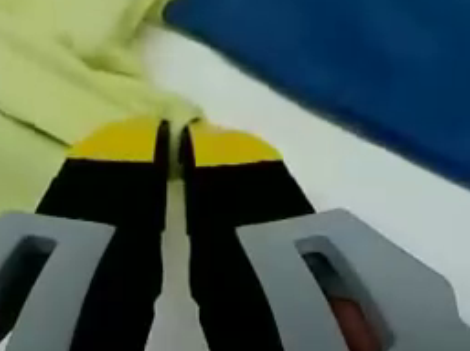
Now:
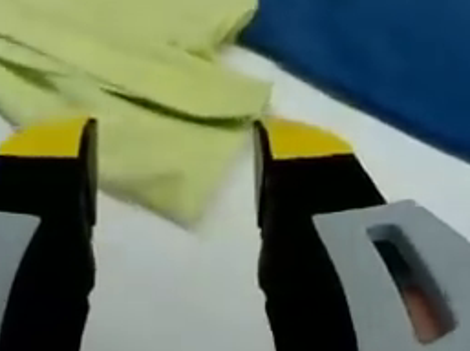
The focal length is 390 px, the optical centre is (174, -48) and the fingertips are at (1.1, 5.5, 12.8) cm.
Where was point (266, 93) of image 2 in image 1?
[188, 97]
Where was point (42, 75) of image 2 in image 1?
out of view
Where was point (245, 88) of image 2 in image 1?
[143, 98]
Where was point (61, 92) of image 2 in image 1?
out of view
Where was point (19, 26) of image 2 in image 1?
out of view
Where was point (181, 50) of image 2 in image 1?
[71, 51]
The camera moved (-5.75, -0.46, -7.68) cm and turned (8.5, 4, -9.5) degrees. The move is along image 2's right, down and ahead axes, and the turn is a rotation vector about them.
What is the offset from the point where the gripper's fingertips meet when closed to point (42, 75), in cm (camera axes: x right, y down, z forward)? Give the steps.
In image 1: out of view, so can't triangulate
Estimated depth ≈ 22.4 cm
Right of the camera ≈ -8.2 cm
Down from the camera ≈ 7.7 cm
From the fingertips = (right, down, depth) - fingertips = (-8.2, 7.7, 22.4) - (1.1, 5.5, 12.8) = (-9.3, 2.2, 9.6) cm
Between the fingers? no
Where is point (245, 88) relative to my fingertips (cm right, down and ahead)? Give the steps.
In image 1: (143, 98)
Lens distortion: small
Without the rotation = (143, 98) rotated by (-8.5, -4, 9.5) degrees = (82, 160)
Disparity in x = 82 - 245 = -163 px
Pixels from centre = 82 - 174 = -92 px
Depth = (focal length × move right - pixels from centre × move ahead) / disparity = (390 × (-5.75) - (-92) × (-7.68)) / (-163) = (-2242.5 - 706.56) / (-163) = -2949.06 / (-163) = 18.1 cm
Right of the camera ≈ 3.5 cm
Down from the camera ≈ 6.7 cm
From the fingertips = (right, down, depth) - fingertips = (3.5, 6.7, 18.1) - (1.1, 5.5, 12.8) = (2.4, 1.2, 5.3) cm
Between the fingers? no
